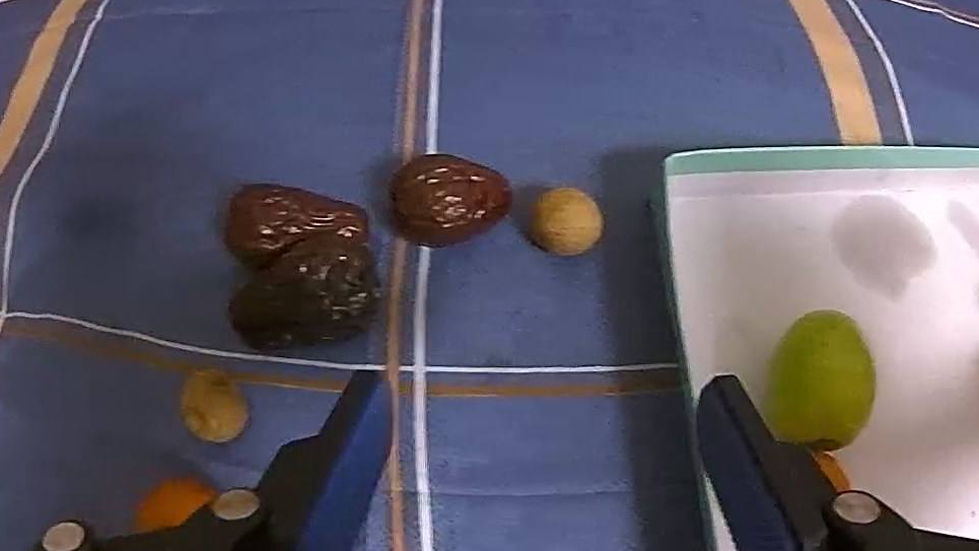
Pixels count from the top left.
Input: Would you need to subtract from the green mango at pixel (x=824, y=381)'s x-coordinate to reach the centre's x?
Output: yes
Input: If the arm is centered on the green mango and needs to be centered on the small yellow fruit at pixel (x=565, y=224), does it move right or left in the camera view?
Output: left
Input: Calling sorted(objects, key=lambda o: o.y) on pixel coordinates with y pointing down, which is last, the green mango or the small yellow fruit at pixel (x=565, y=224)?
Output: the green mango
